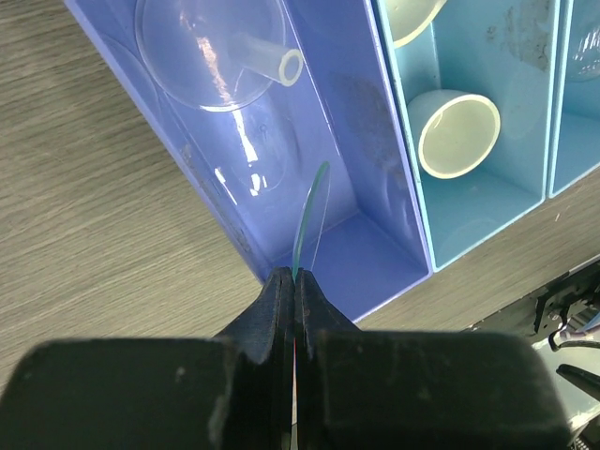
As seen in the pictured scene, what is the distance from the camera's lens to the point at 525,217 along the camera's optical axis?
0.323 meters

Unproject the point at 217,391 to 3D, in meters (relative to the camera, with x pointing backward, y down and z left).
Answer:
(-0.032, 0.014, 0.007)

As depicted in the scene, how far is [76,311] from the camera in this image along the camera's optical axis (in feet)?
0.654

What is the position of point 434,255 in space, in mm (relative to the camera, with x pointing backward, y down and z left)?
(-188, 15, -68)

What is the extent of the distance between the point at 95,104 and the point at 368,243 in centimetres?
15.3

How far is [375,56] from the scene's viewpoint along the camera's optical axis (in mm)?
114

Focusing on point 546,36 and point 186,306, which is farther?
point 186,306

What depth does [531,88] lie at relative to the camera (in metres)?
0.159

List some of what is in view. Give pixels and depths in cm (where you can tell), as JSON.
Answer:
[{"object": "thin clear glass disc", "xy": [311, 212]}, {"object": "clear funnel", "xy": [215, 57]}, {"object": "divided box", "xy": [168, 141]}, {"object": "round whitish dish", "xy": [457, 131], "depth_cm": 19.0}]

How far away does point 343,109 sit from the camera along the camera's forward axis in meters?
0.165

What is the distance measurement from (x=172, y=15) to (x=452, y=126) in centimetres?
14.1

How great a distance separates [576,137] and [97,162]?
0.258 metres

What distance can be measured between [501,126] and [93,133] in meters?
0.195

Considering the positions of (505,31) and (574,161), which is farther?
(574,161)

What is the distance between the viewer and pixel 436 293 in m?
0.328

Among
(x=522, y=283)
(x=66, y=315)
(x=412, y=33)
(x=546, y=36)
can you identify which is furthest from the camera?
(x=522, y=283)

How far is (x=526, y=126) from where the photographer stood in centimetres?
17.2

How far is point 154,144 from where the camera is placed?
0.172 meters
